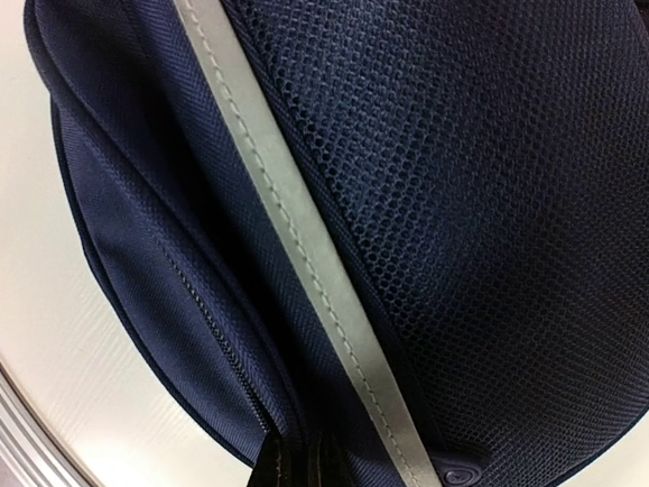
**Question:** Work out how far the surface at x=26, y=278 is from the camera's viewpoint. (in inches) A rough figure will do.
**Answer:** 11 in

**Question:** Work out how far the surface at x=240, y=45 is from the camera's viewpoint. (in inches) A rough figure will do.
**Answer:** 3 in

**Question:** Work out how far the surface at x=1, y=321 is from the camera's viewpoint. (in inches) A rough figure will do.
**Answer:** 11 in

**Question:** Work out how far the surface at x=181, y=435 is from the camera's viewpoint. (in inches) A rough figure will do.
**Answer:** 10 in

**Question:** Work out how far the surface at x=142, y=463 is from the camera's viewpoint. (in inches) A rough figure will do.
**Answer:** 10 in

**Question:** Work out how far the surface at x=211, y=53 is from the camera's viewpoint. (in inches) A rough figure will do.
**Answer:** 3 in

